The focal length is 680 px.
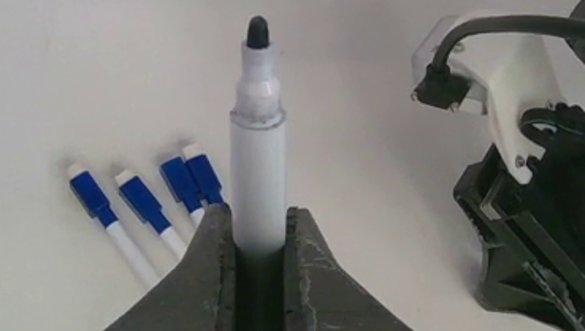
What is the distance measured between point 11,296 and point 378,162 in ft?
0.750

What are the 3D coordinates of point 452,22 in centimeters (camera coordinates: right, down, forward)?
(7.5, -6.7, 31.9)

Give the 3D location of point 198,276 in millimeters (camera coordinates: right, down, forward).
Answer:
(-14, 16, 102)

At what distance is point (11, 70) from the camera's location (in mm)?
400

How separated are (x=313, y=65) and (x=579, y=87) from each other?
18.6cm

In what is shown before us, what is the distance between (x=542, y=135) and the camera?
0.305 m

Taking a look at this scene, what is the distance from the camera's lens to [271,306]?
0.091 meters

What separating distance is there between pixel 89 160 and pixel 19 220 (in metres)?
0.051

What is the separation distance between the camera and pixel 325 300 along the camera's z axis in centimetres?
9.3

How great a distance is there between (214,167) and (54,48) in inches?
4.87

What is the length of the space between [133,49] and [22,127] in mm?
84

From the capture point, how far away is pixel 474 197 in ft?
1.071

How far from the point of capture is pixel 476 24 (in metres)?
0.294

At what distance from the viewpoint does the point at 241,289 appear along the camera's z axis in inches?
3.81

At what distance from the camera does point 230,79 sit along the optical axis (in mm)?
434

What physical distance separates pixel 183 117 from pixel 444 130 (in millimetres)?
174

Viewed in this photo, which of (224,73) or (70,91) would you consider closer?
(70,91)

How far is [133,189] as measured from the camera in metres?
0.381

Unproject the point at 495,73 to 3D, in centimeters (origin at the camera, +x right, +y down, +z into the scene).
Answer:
(8.6, -3.9, 29.1)
